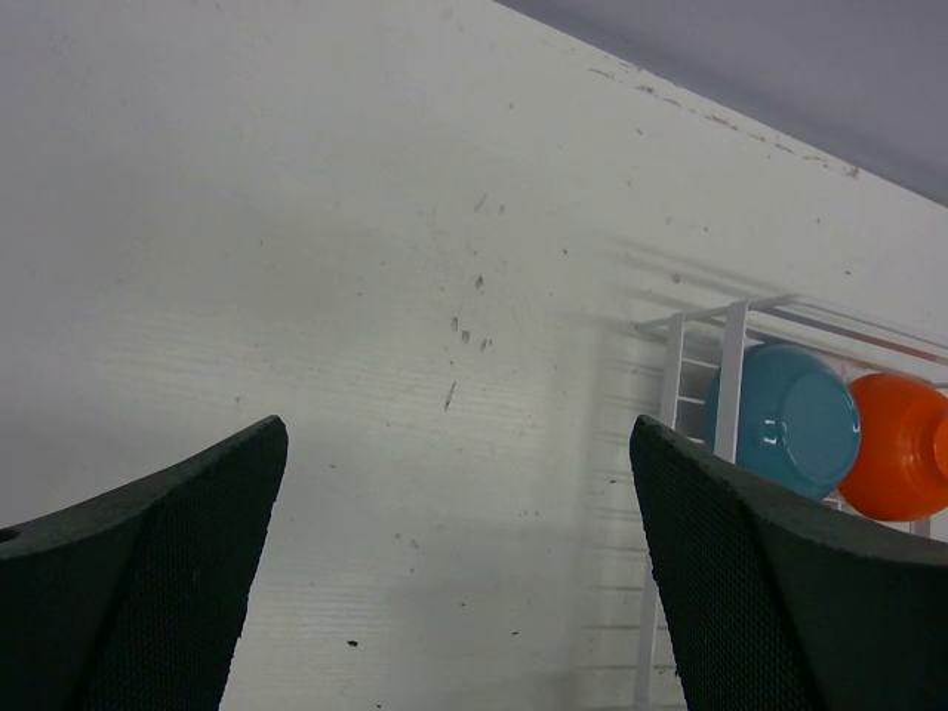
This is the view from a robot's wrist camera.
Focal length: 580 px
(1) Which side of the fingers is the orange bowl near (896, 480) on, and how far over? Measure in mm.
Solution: It's 295mm right.
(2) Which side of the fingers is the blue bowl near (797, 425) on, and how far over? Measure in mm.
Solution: It's 206mm right.
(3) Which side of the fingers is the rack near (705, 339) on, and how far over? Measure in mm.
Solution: It's 184mm right.
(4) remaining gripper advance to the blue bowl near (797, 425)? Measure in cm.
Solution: Around 12.6cm to go.
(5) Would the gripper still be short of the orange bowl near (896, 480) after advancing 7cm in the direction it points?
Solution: Yep
